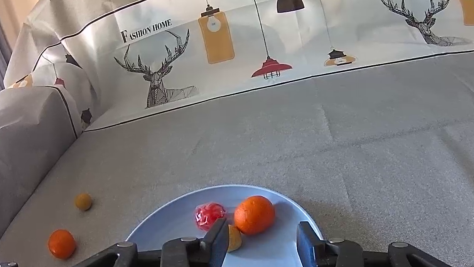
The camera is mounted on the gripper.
the orange located at (x=253, y=216) est. width ... 3.7 cm
direct distance the orange located at (x=253, y=216)–the plate located at (x=266, y=258) ... 3.9 cm
viewer distance to the orange located at (x=253, y=216) ... 24.8 cm
